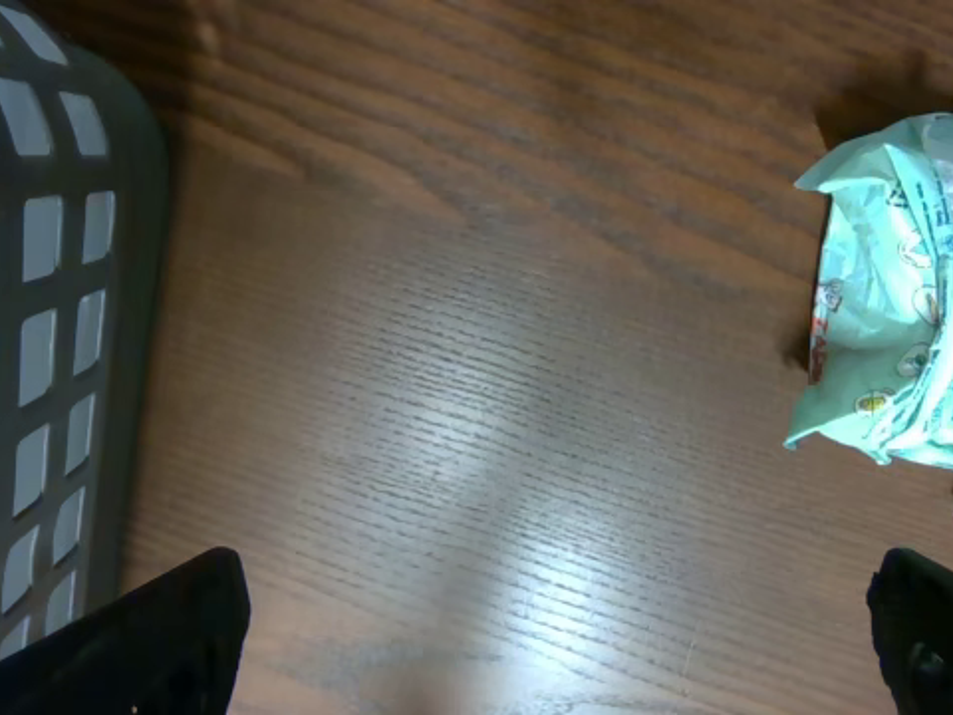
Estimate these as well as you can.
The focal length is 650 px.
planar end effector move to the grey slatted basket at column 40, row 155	left: 12.8 centimetres, up: 4.8 centimetres
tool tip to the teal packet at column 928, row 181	16.2 centimetres
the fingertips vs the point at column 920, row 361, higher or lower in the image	lower
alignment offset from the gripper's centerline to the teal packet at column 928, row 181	right: 10.7 centimetres, up: 3.7 centimetres
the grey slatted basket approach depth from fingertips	9.4 centimetres
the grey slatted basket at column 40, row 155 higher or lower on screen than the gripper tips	higher
